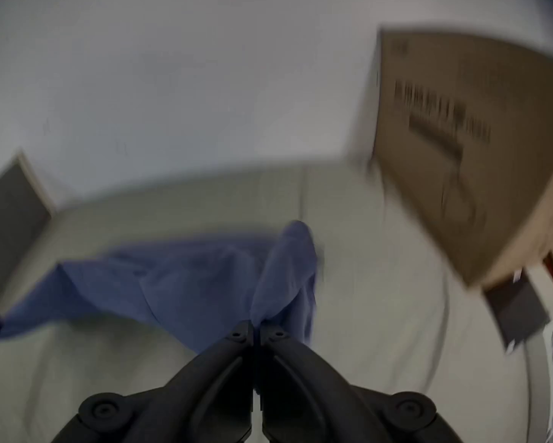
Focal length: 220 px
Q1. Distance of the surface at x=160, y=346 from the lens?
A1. Around 26.7 centimeters.

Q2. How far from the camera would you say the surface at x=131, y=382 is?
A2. It's about 21.6 centimeters away.

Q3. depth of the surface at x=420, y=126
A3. 45.7 centimeters from the camera.

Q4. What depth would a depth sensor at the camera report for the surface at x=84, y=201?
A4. I'd say 65.0 centimeters.

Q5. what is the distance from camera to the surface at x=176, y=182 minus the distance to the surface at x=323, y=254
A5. Roughly 24.3 centimeters farther from the camera.

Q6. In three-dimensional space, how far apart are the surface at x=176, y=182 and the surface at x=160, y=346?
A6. About 51.2 centimeters apart.

